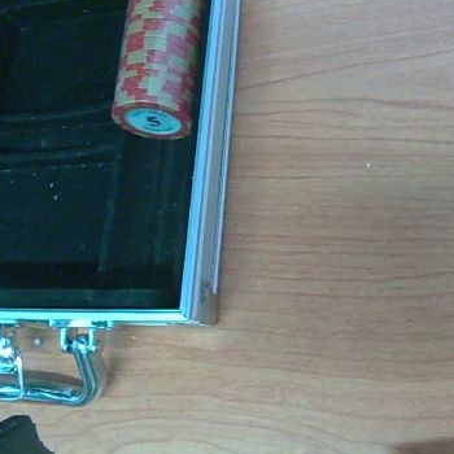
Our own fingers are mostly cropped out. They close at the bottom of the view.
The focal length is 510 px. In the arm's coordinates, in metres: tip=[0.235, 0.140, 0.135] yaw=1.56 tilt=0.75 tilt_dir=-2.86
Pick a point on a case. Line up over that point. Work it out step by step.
Case: pixel (27, 212)
Spot straight below the gripper: (365, 421)
Error right in the picture ≈ -0.181 m
Error up in the picture ≈ 0.106 m
Picture right, in the arm's axes = (cos(yaw), sin(yaw)) = (cos(1.56), sin(1.56)) = (0.011, 1.000)
Picture up, in the arm's axes = (-sin(yaw), cos(yaw)) = (-1.000, 0.011)
Move = error right × picture right + error up × picture up = -0.181 × (0.011, 1.000) + 0.106 × (-1.000, 0.011) = (-0.108, -0.180) m
Target = tip + move = (0.235, 0.140) + (-0.108, -0.180) = (0.127, -0.040) m
Length of the move = √((-0.108)² + (-0.180)²) = 0.210 m
Already lined up (within 0.02 m)? 0.210 ≥ 0.02, so no
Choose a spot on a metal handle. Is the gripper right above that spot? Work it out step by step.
Metal handle: pixel (8, 382)
Spot straight below the gripper: (365, 421)
Error right in the picture ≈ -0.173 m
Error up in the picture ≈ 0.014 m
Picture right, in the arm's axes = (cos(yaw), sin(yaw)) = (cos(1.56), sin(1.56)) = (0.011, 1.000)
Picture up, in the arm's axes = (-sin(yaw), cos(yaw)) = (-1.000, 0.011)
Move = error right × picture right + error up × picture up = -0.173 × (0.011, 1.000) + 0.014 × (-1.000, 0.011) = (-0.016, -0.173) m
Target = tip + move = (0.235, 0.140) + (-0.016, -0.173) = (0.219, -0.033) m
Length of the move = √((-0.016)² + (-0.173)²) = 0.174 m
Lined up (within 0.02 m)? 0.174 ≥ 0.02, so no
